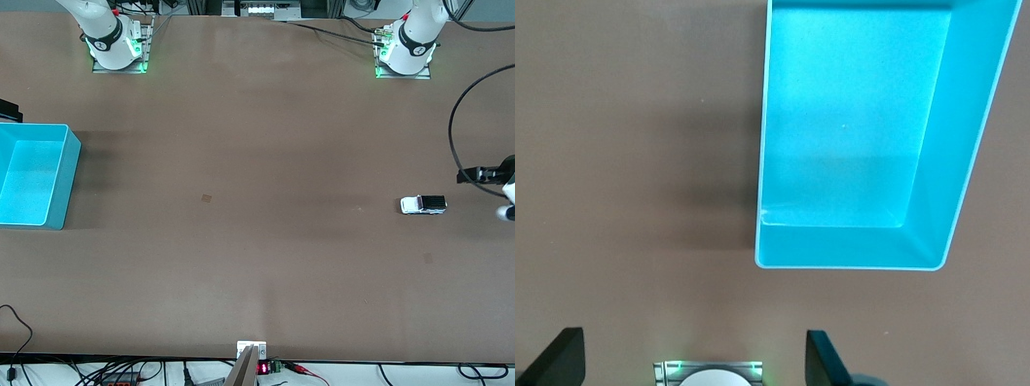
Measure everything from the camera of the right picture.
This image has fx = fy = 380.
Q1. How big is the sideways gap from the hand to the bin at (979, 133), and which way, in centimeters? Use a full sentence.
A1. Centering the tool tip on the bin at (979, 133) calls for a sideways translation of 29.0 centimeters right.

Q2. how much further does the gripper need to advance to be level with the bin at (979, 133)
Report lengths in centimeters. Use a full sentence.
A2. Along the gripper's pointing direction, the bin at (979, 133) lies ahead of the fingertips by 25.1 centimeters.

